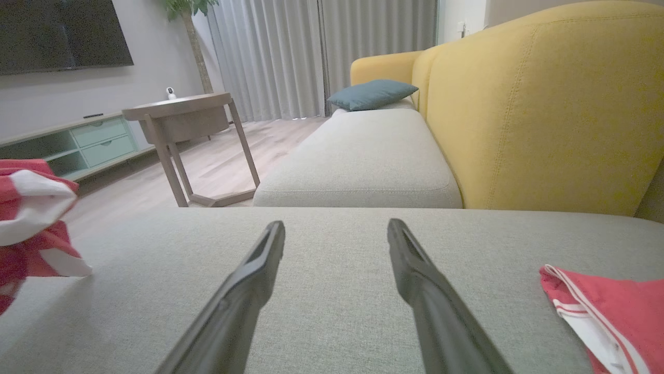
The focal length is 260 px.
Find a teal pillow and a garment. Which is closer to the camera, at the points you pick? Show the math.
Teal pillow: at (365, 96), depth ≈ 160.9 cm
Garment: at (612, 309), depth ≈ 21.0 cm
Compare the depths: 21.0 < 160.9
Answer: garment
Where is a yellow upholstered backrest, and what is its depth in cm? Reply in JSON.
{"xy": [545, 102], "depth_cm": 42.1}
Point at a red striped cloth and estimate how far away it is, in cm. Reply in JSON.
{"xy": [54, 261], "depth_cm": 32.3}
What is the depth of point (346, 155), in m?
0.783
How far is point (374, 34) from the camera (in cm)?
320.6
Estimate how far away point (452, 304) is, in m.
0.068
